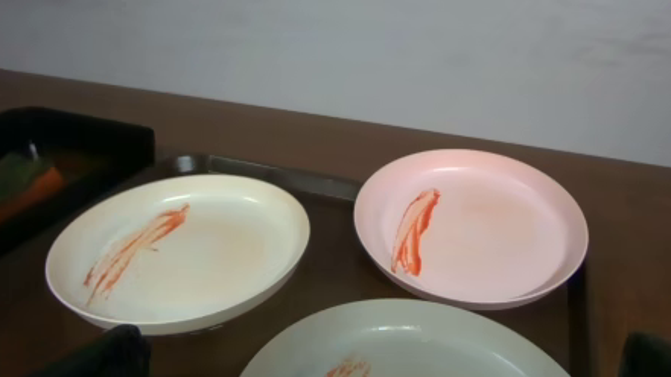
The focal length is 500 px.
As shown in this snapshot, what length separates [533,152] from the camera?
0.57 m

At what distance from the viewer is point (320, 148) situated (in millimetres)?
582

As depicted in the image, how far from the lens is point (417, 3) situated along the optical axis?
551 mm

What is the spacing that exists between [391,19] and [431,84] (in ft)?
0.30

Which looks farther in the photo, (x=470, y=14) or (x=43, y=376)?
(x=470, y=14)

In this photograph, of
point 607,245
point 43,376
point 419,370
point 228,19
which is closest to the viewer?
point 43,376

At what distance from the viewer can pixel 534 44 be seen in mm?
527

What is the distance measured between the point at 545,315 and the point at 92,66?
719mm

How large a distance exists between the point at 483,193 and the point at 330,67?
28.1 cm

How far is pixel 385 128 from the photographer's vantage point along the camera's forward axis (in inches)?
24.95

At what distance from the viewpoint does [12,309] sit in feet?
1.17

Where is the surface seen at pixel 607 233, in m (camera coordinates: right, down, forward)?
(0.247, 0.041, 0.426)

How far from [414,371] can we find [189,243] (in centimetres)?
21.4

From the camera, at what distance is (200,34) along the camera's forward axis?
2.211ft

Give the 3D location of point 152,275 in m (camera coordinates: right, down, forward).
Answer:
(-0.135, 0.065, 0.383)

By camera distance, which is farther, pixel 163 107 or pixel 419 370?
pixel 163 107

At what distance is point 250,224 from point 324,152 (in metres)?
0.16

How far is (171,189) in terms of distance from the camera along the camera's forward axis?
0.47 m

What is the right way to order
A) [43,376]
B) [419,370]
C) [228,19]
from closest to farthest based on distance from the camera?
[43,376], [419,370], [228,19]

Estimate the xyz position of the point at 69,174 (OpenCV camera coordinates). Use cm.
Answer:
(-26.8, -1.5, 52.3)

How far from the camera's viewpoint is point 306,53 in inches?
24.87

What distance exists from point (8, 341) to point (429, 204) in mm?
319
